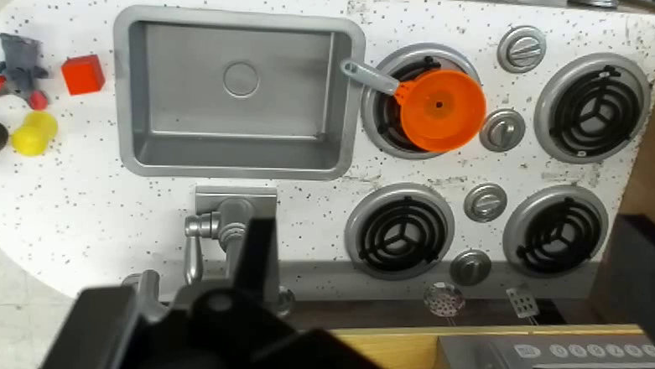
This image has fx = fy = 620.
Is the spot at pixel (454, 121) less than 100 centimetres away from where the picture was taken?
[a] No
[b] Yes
b
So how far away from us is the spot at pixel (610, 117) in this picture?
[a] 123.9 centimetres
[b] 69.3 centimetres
b
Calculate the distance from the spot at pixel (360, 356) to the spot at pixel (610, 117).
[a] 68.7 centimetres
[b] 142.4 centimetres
a
